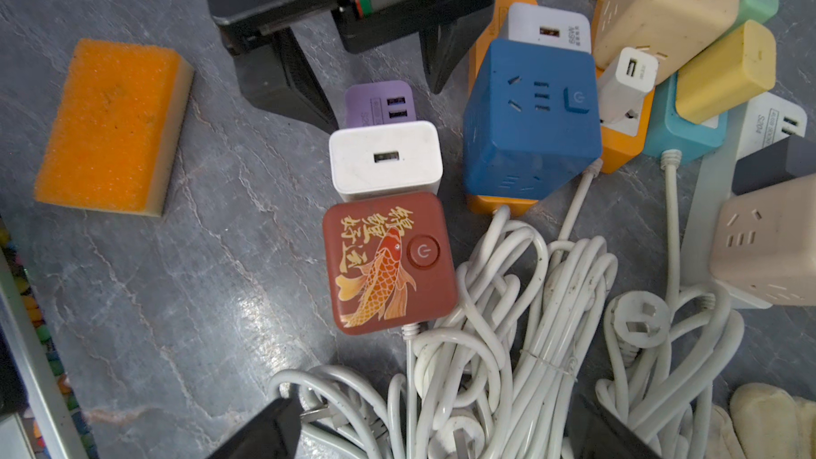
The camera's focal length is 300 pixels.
> Seen from the camera, does reaching the white charger near x=385, y=161 from its left put the hand between the blue cube socket near x=528, y=121 and the white charger near x=385, y=161?
no
> In the picture, if the red cube socket near x=387, y=261 slid a little to the left, would the sideways gap between the red cube socket near x=387, y=261 and the blue cube socket near x=528, y=121 widen?
yes
> If the items were listed from top to bottom as they appear in the image, would the red cube socket near x=387, y=261 come before the white charger near x=385, y=161?
no
